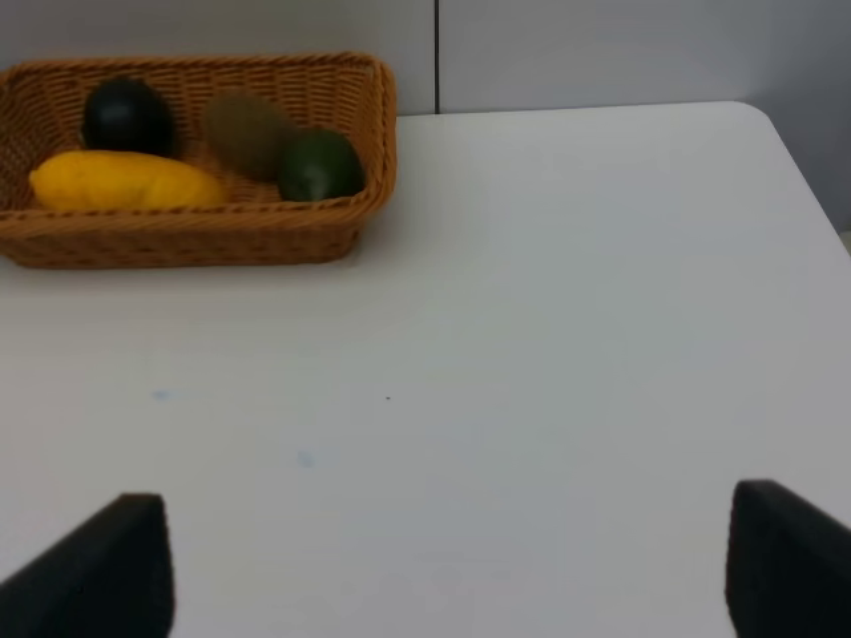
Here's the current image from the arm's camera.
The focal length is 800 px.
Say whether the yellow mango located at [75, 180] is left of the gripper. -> yes
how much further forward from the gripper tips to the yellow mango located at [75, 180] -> That'd be 15.0 inches.
